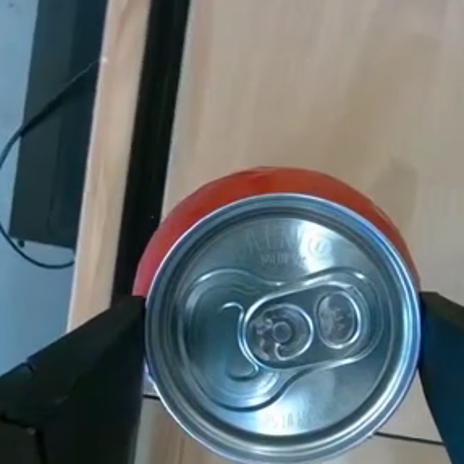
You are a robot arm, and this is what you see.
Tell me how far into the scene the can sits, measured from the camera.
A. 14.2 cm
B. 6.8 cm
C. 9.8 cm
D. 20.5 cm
C
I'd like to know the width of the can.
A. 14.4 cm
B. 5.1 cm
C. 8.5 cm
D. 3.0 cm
B
